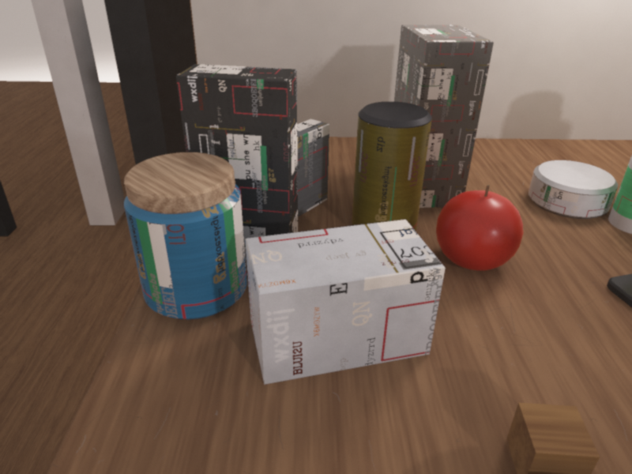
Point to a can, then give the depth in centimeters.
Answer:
(389,162), 43.7 centimeters

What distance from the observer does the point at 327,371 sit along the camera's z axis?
0.34 metres

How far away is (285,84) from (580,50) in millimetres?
508

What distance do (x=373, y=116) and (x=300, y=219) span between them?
0.14 meters

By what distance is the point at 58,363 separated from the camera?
5.250 ft

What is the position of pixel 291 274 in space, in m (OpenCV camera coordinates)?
(-0.015, 0.023, 0.307)

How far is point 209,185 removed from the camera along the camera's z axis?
13.41 inches

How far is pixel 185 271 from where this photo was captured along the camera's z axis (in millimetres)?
355

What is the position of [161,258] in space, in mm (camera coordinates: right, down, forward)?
(-109, 15, 350)

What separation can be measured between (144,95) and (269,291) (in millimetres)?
1892

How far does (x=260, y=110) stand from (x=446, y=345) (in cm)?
22.5

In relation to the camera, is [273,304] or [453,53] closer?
[273,304]

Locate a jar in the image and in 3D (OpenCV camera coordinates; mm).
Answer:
(186, 234), at (-89, -2, 339)

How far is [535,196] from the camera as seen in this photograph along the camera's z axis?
0.55 metres

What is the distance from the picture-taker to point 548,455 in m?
0.26

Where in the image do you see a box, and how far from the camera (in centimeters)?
[247, 137], 39.1 centimeters

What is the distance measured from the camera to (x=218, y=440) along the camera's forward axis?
0.967ft

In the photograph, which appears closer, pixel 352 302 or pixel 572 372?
pixel 352 302

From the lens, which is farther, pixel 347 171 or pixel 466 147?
pixel 347 171

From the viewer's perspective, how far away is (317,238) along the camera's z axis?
13.53 inches
